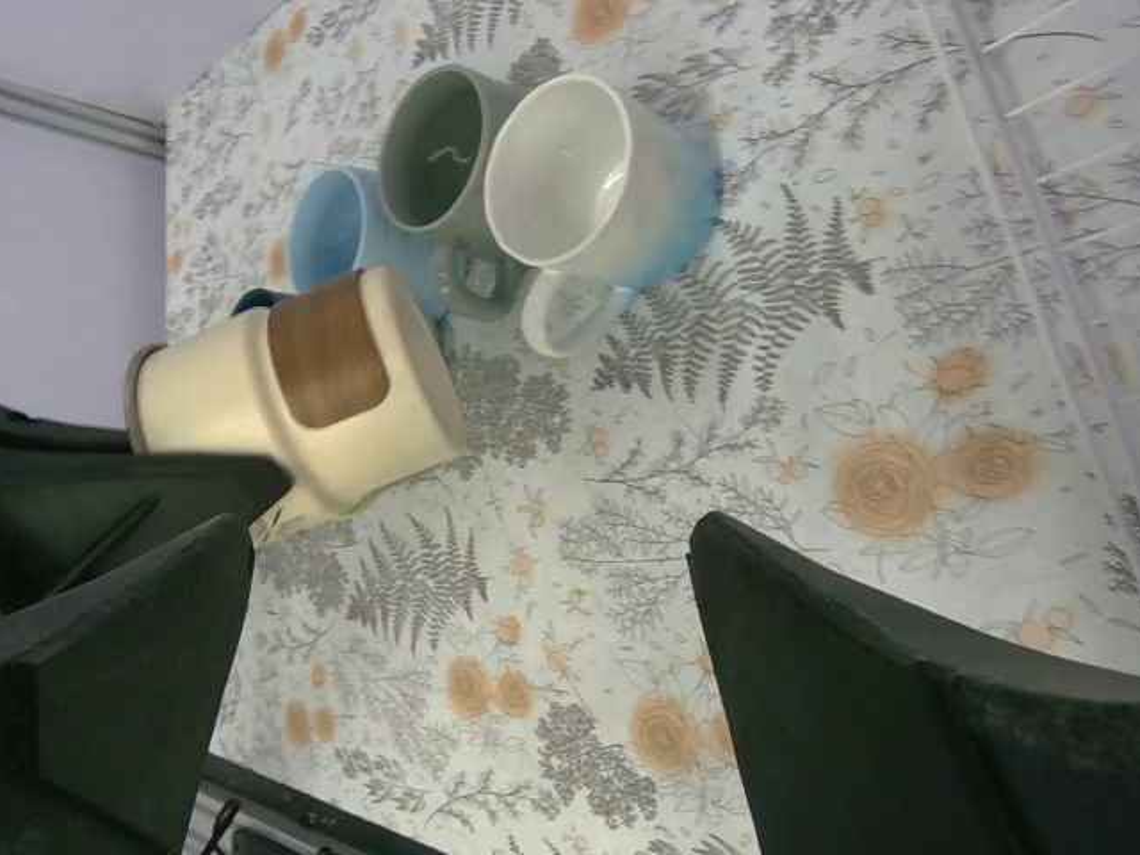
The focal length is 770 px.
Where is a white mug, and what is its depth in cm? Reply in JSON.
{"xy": [647, 195], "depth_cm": 34.0}
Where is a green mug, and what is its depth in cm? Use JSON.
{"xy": [453, 111], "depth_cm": 43.6}
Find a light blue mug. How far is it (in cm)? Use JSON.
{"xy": [326, 214], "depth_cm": 52.9}
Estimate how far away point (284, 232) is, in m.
0.691
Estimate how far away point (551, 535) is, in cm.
46.2
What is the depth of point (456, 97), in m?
0.429
